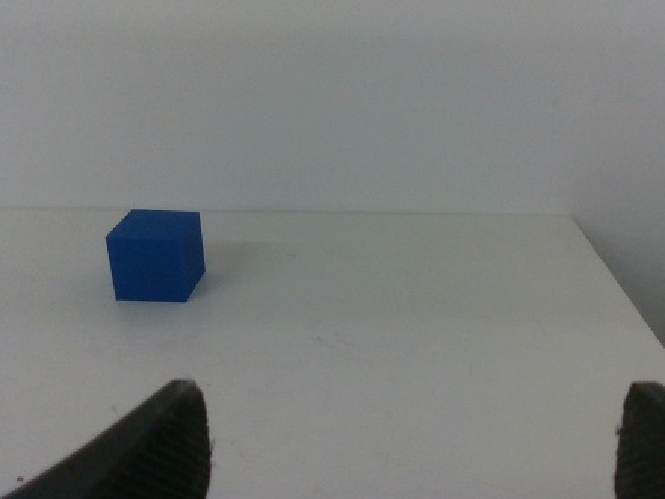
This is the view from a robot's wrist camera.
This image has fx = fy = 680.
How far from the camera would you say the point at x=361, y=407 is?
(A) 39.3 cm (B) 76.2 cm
A
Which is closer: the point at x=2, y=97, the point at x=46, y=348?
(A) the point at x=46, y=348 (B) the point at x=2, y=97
A
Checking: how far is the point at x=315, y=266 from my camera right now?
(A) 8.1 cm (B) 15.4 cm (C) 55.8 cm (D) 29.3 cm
C
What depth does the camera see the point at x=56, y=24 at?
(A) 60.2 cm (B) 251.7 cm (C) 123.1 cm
A
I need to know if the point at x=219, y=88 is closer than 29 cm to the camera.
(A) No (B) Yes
A
